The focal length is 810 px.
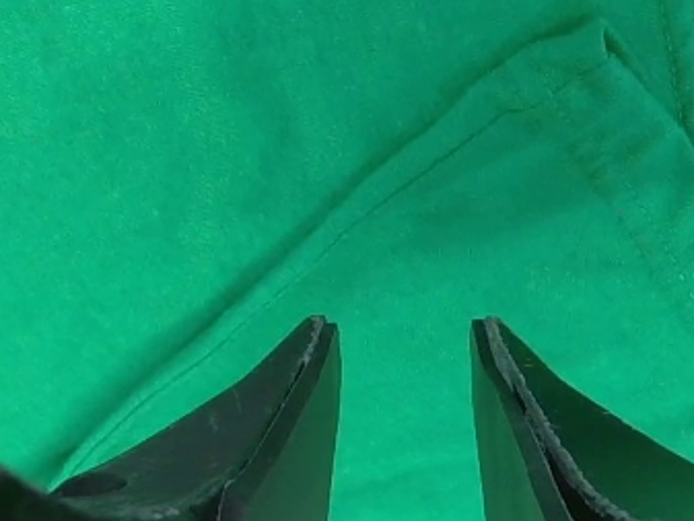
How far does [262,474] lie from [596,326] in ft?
0.406

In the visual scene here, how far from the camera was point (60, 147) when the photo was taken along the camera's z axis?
6.95 inches

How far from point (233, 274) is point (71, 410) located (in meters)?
0.068

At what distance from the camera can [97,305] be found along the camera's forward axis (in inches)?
7.91

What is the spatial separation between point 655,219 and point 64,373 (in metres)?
0.151

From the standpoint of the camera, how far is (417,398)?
0.204 metres

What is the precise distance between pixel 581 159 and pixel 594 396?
68 millimetres

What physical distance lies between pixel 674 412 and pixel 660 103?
8.7 cm

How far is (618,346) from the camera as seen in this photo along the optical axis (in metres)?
0.186

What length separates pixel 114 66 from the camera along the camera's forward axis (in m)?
0.164

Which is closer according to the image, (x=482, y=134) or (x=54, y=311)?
(x=482, y=134)

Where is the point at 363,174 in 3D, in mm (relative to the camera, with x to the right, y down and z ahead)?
(4, -18, 171)

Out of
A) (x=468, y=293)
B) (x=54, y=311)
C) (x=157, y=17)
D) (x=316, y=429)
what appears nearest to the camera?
(x=316, y=429)

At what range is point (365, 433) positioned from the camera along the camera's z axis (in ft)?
0.700

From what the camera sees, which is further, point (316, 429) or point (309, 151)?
point (309, 151)

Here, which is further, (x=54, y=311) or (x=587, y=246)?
(x=54, y=311)

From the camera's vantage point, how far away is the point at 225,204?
179 mm

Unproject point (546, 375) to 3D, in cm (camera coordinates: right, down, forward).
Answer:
(2.8, 1.6, 11.0)

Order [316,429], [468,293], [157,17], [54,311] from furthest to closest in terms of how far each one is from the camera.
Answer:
[54,311] > [468,293] > [157,17] > [316,429]

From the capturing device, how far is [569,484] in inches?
2.94

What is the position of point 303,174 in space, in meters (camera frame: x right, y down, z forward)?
(-0.009, -0.018, 0.173)

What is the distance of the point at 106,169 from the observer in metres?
0.178

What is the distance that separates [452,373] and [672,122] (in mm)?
82
